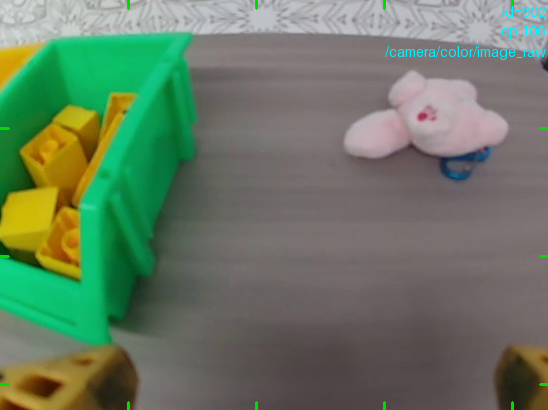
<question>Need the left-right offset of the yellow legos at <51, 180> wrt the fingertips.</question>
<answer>16.2 cm to the left.</answer>
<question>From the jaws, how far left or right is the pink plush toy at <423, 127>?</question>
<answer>6.2 cm to the right.</answer>
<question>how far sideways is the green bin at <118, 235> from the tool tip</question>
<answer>9.5 cm to the left.</answer>
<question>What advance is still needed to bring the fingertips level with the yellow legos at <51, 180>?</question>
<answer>12.4 cm.</answer>
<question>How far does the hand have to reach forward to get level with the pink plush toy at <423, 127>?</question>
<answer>17.7 cm.</answer>
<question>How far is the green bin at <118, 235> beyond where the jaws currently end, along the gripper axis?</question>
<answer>8.2 cm.</answer>
